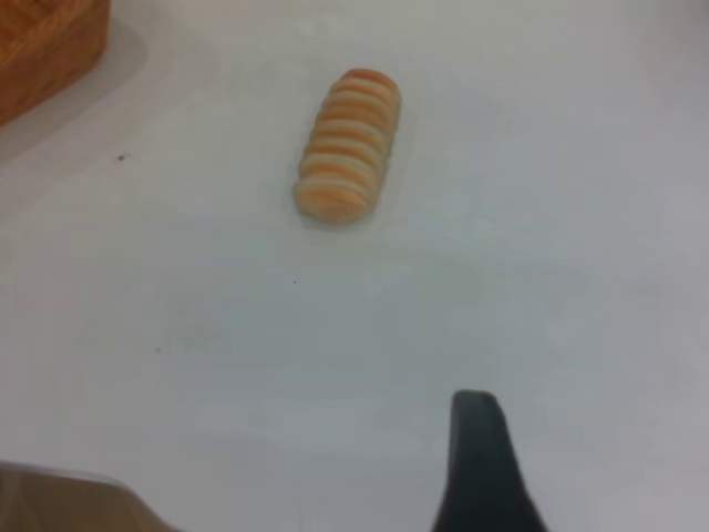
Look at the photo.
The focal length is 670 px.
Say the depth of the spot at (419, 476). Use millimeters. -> about 418mm
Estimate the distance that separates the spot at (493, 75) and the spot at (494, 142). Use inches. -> about 3.1in
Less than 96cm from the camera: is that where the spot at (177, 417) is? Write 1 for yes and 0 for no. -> 1
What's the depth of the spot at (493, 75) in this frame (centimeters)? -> about 60.6cm
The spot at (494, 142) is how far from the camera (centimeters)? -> about 56.5cm
